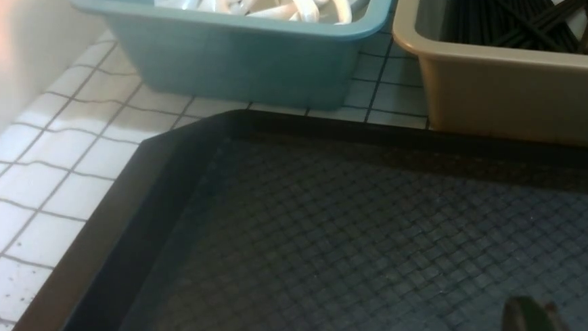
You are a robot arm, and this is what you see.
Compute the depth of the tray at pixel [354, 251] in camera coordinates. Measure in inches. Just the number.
15.1
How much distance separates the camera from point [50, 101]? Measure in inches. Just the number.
20.4
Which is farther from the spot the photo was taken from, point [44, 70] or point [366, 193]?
point [44, 70]
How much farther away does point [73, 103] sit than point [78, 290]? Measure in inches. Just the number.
6.8
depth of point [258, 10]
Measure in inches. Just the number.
20.4
